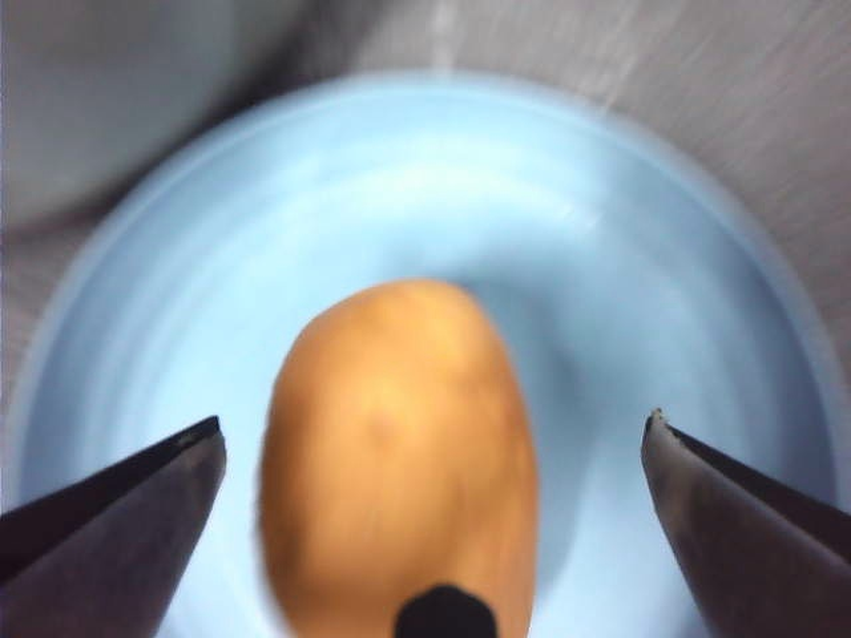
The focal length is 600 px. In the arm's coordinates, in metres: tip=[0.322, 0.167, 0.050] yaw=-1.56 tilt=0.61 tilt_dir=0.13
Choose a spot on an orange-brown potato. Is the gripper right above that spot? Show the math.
Orange-brown potato: pixel (400, 485)
Where the gripper would land: (435, 433)
Offset right in the picture ≈ -0.004 m
Offset up in the picture ≈ -0.010 m
Picture right, in the arm's axes = (cos(yaw), sin(yaw)) = (cos(-1.56), sin(-1.56)) = (0.011, -1.000)
Picture up, in the arm's axes = (-sin(yaw), cos(yaw)) = (1.000, 0.011)
Move = offset right × picture right + offset up × picture up = -0.004 × (0.011, -1.000) + (-0.010) × (1.000, 0.011) = (-0.010, 0.004) m
Goal = tip + move = (0.322, 0.167) + (-0.010, 0.004) = (0.312, 0.171) m
Length of the move = √((-0.010)² + 0.004²) = 0.011 m
Lined up (within 0.02 m)? 0.011 < 0.02, so yes
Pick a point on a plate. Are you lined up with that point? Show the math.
Plate: pixel (636, 295)
Where the gripper would land: (435, 433)
Offset right in the picture ≈ 0.053 m
Offset up in the picture ≈ 0.039 m
Picture right, in the arm's axes = (cos(yaw), sin(yaw)) = (cos(-1.56), sin(-1.56)) = (0.011, -1.000)
Picture up, in the arm's axes = (-sin(yaw), cos(yaw)) = (1.000, 0.011)
Move = offset right × picture right + offset up × picture up = 0.053 × (0.011, -1.000) + 0.039 × (1.000, 0.011) = (0.040, -0.053) m
Goal = tip + move = (0.322, 0.167) + (0.040, -0.053) = (0.362, 0.114) m
Length of the move = √(0.040² + (-0.053)²) = 0.066 m
Lined up (within 0.02 m)? 0.066 ≥ 0.02, so no
